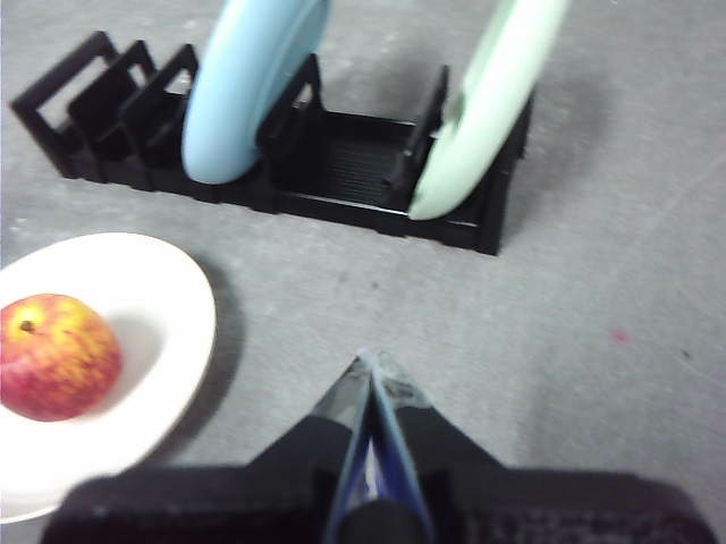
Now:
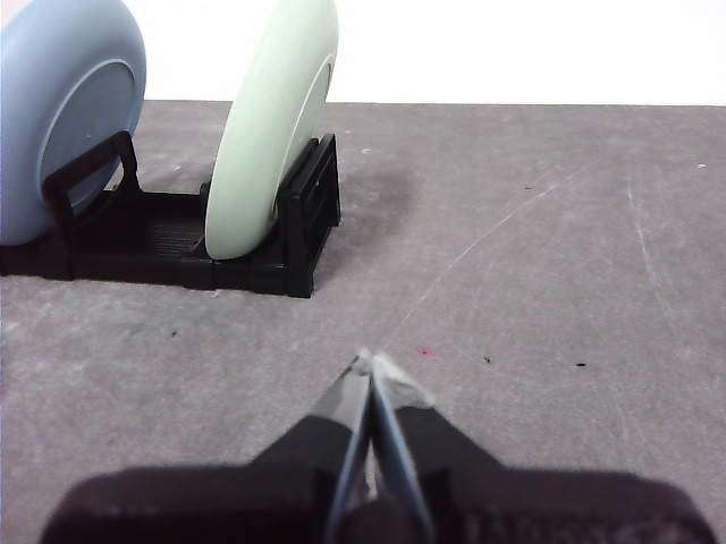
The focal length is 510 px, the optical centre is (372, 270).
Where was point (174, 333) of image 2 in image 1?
[375, 286]
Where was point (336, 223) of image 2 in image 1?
[522, 156]
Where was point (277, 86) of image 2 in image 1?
[512, 80]
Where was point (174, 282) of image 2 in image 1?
[367, 226]
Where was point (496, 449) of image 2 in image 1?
[688, 457]
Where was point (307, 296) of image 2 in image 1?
[495, 253]
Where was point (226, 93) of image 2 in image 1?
out of view
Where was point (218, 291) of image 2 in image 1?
[408, 239]
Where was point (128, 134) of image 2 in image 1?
[315, 56]
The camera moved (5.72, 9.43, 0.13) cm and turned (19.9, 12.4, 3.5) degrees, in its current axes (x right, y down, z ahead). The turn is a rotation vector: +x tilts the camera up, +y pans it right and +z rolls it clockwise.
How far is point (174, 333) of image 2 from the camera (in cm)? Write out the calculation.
In image 1: (375, 286)
Lens distortion: small
Corrected for the turn = (375, 286) rotated by (-19.9, -12.4, -3.5) degrees = (265, 480)
Disparity in y = 480 − 333 = 147 px
Pixels from centre = 480 − 270 = 210 px
Depth = (focal length × move down − pixels from centre × move ahead) ÷ disparity = (510 × 9.43 − 210 × 0.13) ÷ 147 = (4809.3 − 27.3) ÷ 147 = 4782 ÷ 147 = 32.5 cm
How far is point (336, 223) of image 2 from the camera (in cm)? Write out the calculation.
In image 1: (522, 156)
Lens distortion: small
Corrected for the turn = (522, 156) rotated by (-19.9, -12.4, -3.5) degrees = (404, 332)
Disparity in y = 332 − 223 = 109 px
Pixels from centre = 332 − 270 = 62 px
Depth = (focal length × move down − pixels from centre × move ahead) ÷ disparity = (510 × 9.43 − 62 × 0.13) ÷ 109 = (4809.3 − 8.06) ÷ 109 = 4801.24 ÷ 109 = 44.0 cm
